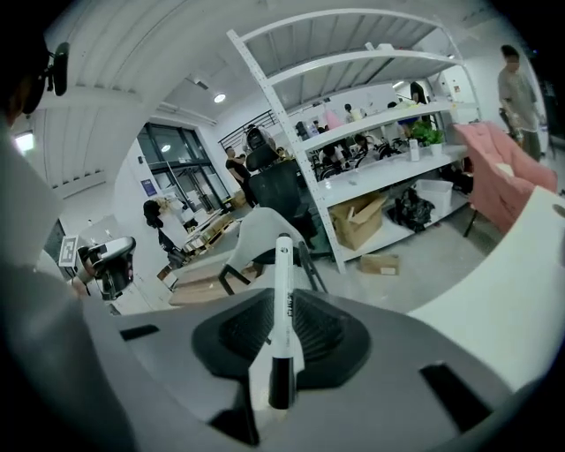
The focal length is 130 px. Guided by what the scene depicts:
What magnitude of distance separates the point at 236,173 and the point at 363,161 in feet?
8.128

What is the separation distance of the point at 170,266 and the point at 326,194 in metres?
3.358

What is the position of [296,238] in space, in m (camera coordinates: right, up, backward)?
(0.065, -0.078, -0.669)

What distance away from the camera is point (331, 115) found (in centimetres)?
63.3

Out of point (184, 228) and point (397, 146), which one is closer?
point (397, 146)

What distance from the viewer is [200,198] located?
438.5 centimetres

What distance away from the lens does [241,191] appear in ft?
18.301

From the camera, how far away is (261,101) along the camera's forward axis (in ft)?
16.197

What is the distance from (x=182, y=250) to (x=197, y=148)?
197.31 inches

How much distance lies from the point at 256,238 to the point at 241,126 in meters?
7.146

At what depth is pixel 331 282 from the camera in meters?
1.005

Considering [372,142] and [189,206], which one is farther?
[189,206]

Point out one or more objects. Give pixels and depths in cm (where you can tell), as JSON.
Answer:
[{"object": "marker", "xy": [282, 292]}, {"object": "grey chair", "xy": [260, 234], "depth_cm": 81.9}]

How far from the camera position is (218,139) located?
5.967 m

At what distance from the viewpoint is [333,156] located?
2109 mm

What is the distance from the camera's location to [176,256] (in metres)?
2.222

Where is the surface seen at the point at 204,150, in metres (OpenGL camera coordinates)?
(-3.740, 3.458, -5.259)

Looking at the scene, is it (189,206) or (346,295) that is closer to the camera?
(346,295)
